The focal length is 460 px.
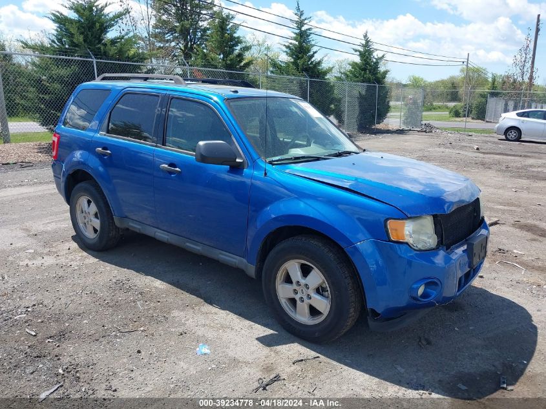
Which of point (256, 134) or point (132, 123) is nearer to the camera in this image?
point (256, 134)

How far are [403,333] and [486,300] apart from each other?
3.80ft

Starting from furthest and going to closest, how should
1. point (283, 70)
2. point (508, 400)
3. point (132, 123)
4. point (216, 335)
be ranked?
point (283, 70)
point (132, 123)
point (216, 335)
point (508, 400)

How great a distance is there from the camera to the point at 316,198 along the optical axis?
3.44m

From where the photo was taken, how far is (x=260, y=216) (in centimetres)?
372

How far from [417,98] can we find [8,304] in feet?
92.1

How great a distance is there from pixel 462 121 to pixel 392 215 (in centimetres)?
3859

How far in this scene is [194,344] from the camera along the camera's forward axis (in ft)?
11.8

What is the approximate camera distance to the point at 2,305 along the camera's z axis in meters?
4.13

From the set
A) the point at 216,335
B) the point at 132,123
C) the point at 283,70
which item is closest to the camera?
the point at 216,335

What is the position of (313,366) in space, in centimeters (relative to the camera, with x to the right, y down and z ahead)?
(29, 115, 332)

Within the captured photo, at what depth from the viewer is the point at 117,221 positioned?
16.7 ft

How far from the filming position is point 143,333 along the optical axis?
12.2 ft

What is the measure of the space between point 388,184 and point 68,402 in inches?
103

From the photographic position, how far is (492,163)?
13.6m

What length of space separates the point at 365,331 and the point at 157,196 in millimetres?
2312

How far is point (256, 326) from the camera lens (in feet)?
12.7

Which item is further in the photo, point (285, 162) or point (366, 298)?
point (285, 162)

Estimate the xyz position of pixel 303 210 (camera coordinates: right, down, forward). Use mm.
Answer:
(225, 48, 3451)

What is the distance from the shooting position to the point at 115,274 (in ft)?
15.9

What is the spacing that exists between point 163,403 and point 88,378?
613mm

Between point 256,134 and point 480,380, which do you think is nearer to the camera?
point 480,380

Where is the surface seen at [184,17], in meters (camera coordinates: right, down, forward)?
(-5.72, -12.08, 30.06)
